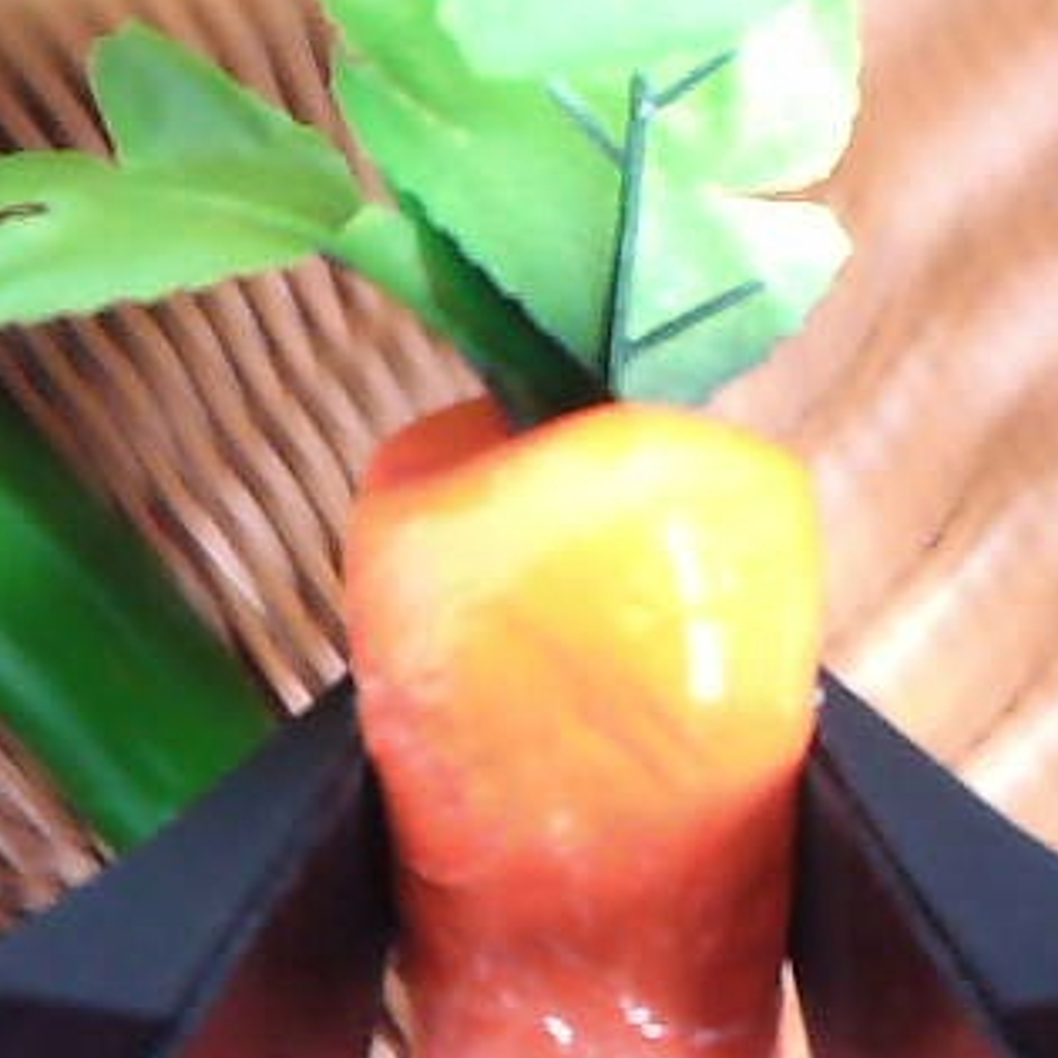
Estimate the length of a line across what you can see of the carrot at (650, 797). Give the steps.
Physical size ≈ 2.8 cm
Endpoints: (384, 797), (794, 797)
Size in the image = 794 - 384 = 410 px
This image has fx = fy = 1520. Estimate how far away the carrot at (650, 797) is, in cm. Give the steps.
Distance from the camera = focal length · physical size / size in the image = 1520 · 2.8 / 410 = 10.4 cm
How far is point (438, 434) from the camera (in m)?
0.106
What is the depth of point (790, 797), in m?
0.106
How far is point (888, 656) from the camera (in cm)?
19.7
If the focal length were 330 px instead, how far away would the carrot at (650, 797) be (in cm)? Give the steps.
Distance from the camera = focal length · physical size / size in the image = 330 · 2.8 / 410 = 2.3 cm
